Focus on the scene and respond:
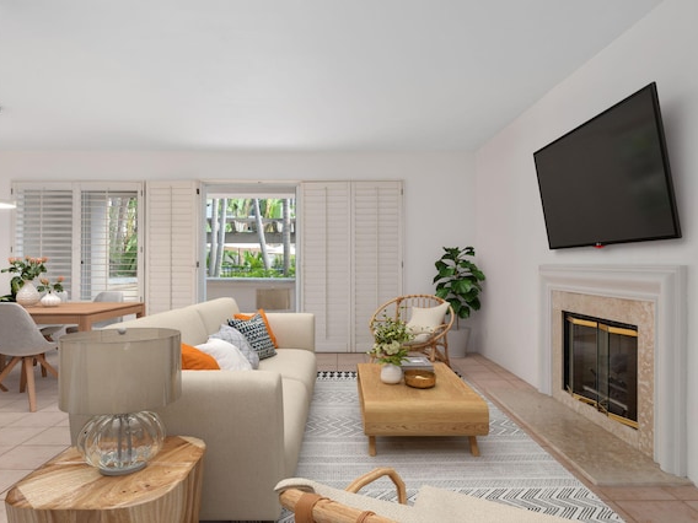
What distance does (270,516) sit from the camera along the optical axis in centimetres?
187

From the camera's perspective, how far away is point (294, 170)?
602 cm

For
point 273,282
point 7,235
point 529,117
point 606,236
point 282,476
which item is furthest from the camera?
point 273,282

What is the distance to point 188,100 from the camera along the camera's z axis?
4.13 metres

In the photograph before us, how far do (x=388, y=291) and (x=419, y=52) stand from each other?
333 centimetres

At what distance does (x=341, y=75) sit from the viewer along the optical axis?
3.61 m

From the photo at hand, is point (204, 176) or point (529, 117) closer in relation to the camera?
point (529, 117)

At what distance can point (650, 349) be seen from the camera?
2704 mm

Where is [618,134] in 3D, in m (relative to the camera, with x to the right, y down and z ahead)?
(1.61, -0.76, 2.80)

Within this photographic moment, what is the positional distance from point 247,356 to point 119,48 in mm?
2312

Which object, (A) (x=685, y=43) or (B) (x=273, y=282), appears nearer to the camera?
(A) (x=685, y=43)

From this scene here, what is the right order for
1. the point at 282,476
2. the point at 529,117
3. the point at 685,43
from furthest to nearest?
the point at 529,117 → the point at 685,43 → the point at 282,476

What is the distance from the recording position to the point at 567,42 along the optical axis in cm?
314

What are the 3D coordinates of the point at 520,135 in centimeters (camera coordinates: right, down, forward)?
(170, -125, 463)

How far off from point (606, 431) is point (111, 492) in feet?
9.96

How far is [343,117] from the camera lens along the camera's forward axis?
15.1 feet

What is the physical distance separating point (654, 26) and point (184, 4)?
2.73 m

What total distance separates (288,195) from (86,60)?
15.5 feet

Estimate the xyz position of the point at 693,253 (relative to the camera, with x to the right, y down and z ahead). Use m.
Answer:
(1.78, -0.04, 2.43)

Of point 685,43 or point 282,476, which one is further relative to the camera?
point 685,43

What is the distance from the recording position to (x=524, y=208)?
4.50 meters

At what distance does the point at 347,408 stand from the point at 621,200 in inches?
94.0

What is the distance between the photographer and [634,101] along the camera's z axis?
262cm
